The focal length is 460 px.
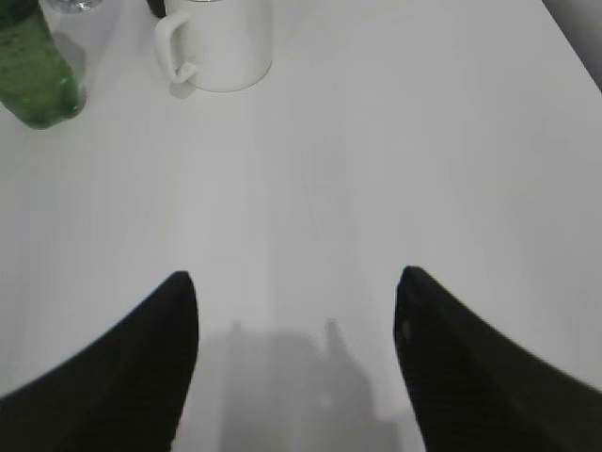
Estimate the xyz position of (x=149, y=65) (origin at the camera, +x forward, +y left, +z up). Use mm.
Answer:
(420, 139, 129)

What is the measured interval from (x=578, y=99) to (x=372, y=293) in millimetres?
246

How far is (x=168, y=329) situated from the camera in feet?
0.32

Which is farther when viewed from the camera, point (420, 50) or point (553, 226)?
point (420, 50)

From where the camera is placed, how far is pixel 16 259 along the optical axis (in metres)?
0.30

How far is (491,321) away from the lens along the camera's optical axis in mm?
275

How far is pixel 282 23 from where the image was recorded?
1.456ft

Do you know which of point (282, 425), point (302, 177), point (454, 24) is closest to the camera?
point (282, 425)

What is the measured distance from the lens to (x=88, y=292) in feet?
0.94

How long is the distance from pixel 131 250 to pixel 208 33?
0.17 m

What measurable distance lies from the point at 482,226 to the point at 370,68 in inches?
6.81

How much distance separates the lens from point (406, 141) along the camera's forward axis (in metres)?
0.35

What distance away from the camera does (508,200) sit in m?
0.32

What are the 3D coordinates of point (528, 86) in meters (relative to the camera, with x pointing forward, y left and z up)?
(0.386, -0.187, 0.102)

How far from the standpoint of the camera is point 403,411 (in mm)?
247

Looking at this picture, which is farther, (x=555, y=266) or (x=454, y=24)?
(x=454, y=24)

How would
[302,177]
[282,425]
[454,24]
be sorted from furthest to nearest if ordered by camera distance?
[454,24], [302,177], [282,425]

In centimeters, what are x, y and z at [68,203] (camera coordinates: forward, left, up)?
(32.6, 16.5, 0.3)

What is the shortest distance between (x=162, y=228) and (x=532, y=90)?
0.31 metres

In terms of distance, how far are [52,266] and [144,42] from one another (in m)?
0.24

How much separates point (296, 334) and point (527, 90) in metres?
0.28

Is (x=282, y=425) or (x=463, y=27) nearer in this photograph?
(x=282, y=425)

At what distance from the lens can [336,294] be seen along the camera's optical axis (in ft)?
0.94
